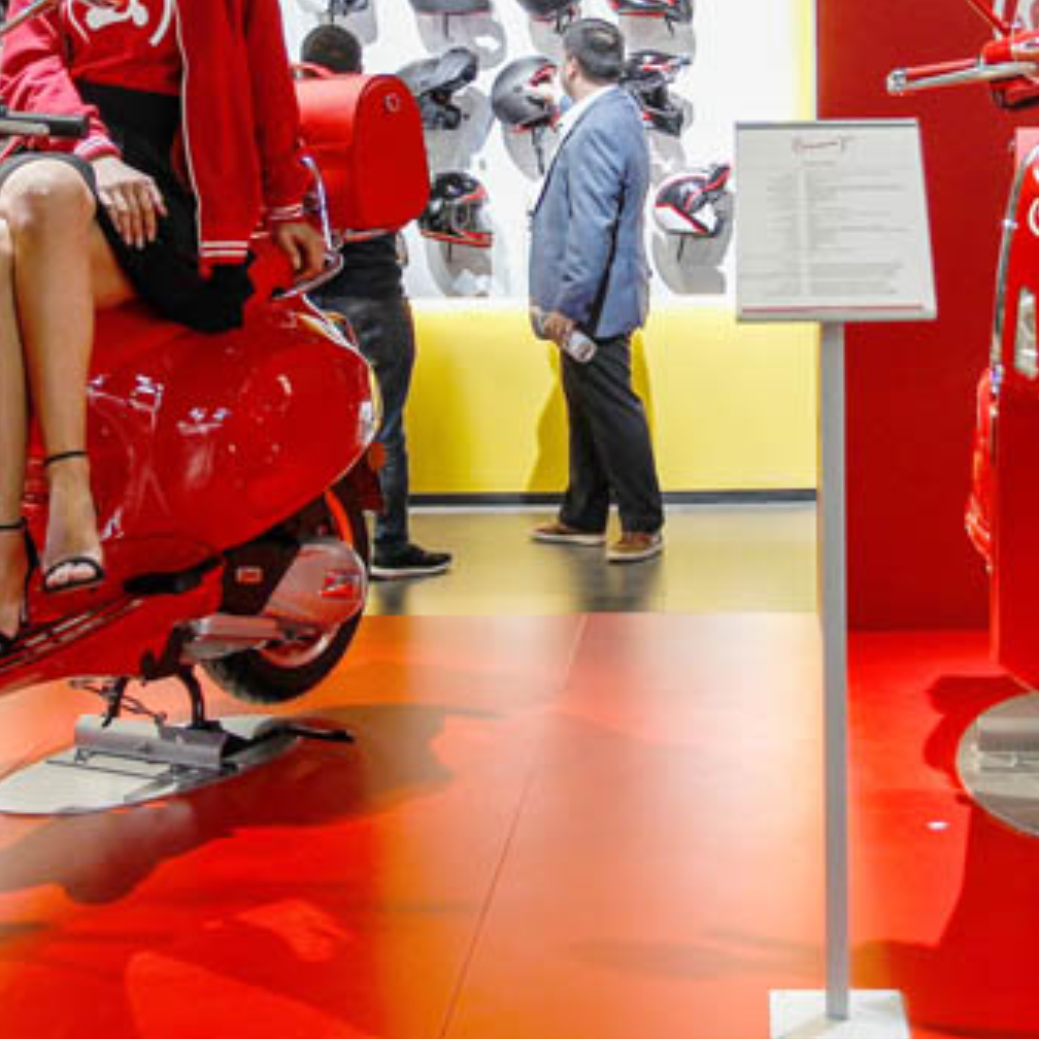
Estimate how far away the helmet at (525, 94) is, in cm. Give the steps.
Edge pixels: (525, 56), (525, 132)
Real size ≈ 26.5 cm
Size in pixels = 132 - 56 = 76 px
Focal length ≈ 1750 px
Depth = focal length × real size / size in pixels = 1750 × 26.5 / 76 = 610.2 cm
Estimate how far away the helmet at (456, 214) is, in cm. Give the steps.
Edge pixels: (457, 170), (457, 245)
Real size ≈ 26.1 cm
Size in pixels = 245 - 170 = 75 px
Depth = focal length × real size / size in pixels = 1750 × 26.1 / 75 = 609.0 cm
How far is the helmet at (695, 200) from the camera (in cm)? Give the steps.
Edge pixels: (650, 203), (730, 203)
Real size ≈ 27.9 cm
Size in pixels = 730 - 650 = 80 px
Depth = focal length × real size / size in pixels = 1750 × 27.9 / 80 = 610.3 cm
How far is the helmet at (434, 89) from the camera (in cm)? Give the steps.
Edge pixels: (449, 48), (448, 131)
Real size ≈ 28.4 cm
Size in pixels = √((449 - 448)² + (131 - 48)²) = 83 px
Depth = focal length × real size / size in pixels = 1750 × 28.4 / 83 = 598.8 cm
